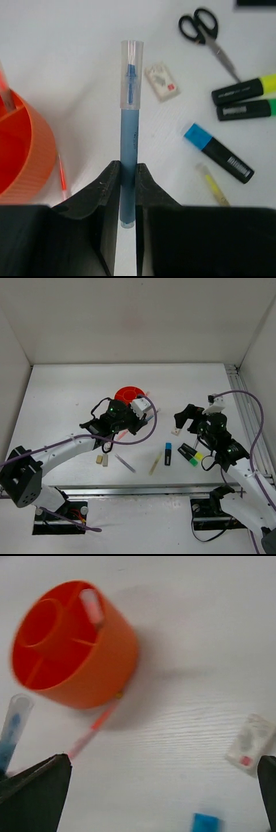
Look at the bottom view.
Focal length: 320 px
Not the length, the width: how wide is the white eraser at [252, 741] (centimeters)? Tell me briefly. The estimated width of the white eraser at [252, 741] is 3cm.
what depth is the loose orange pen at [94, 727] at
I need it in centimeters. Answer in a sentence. Relative to the camera, the loose orange pen at [94, 727] sits at a depth of 43cm.
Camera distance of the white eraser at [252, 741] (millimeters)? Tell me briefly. The depth of the white eraser at [252, 741] is 317mm.
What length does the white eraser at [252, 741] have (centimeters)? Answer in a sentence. The longest measurement of the white eraser at [252, 741] is around 5cm.
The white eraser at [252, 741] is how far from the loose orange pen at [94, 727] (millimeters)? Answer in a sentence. The straight-line distance between the loose orange pen at [94, 727] and the white eraser at [252, 741] is 215mm.
